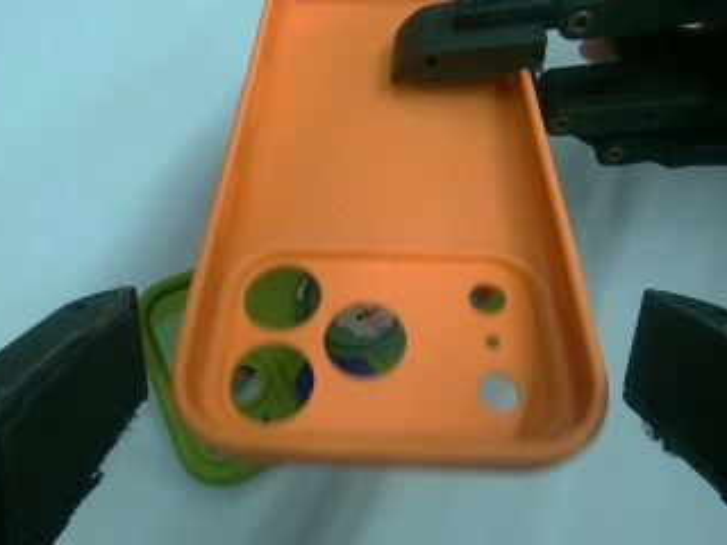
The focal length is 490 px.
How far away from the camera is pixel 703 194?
251 mm

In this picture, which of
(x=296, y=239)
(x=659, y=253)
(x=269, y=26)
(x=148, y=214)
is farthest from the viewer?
(x=659, y=253)

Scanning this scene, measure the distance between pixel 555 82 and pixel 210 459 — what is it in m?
0.156

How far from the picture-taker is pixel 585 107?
0.476ft

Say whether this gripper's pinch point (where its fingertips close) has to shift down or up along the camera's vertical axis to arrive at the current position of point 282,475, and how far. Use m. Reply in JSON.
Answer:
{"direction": "down", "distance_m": 0.062}

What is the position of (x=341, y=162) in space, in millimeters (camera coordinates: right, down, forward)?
(-6, -29, 131)

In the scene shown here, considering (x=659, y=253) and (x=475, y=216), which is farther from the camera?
(x=659, y=253)

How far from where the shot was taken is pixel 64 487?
64mm

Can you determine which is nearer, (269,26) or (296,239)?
(296,239)

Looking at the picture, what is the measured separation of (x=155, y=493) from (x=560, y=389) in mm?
132

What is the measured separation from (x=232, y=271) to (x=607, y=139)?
122mm

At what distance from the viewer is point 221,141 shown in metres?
0.222

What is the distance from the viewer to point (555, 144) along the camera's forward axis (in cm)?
25.0

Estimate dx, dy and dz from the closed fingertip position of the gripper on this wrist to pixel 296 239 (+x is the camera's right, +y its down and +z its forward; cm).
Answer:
(-2.0, -1.5, 0.4)

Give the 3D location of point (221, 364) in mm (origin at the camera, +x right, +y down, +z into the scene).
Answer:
(-29, 19, 100)

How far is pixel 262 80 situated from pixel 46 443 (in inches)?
4.42

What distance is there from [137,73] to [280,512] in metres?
0.206

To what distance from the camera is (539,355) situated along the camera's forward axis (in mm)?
105

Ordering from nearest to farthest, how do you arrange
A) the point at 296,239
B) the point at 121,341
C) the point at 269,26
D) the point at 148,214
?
the point at 121,341 < the point at 296,239 < the point at 269,26 < the point at 148,214

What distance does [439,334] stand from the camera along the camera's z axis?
106mm

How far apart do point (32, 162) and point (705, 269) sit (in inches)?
11.94

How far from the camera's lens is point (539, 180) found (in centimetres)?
12.5

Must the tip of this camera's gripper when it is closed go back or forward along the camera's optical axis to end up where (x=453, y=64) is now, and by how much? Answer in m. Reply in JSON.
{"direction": "forward", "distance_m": 0.022}

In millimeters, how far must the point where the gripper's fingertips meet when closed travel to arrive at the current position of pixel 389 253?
12

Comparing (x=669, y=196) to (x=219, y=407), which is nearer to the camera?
(x=219, y=407)

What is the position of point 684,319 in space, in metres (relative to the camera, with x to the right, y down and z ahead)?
(0.049, 0.007, 0.078)

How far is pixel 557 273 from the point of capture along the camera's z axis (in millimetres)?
110
